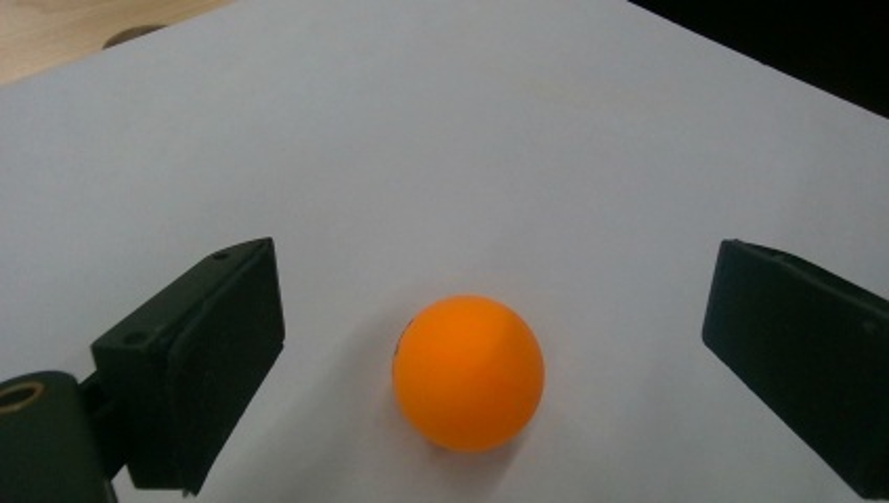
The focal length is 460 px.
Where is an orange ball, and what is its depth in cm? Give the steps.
Position in the image: (468, 363)
Edges: (414, 319), (522, 427)
Span in the image = √((522 - 414)² + (427 - 319)²) = 153 px
Real span ≈ 3.8 cm
Depth = focal length · real span / span in the image = 460 · 3.8 / 153 = 11.4 cm
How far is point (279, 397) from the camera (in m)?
0.130
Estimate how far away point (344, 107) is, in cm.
20.5
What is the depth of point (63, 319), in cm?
13.3
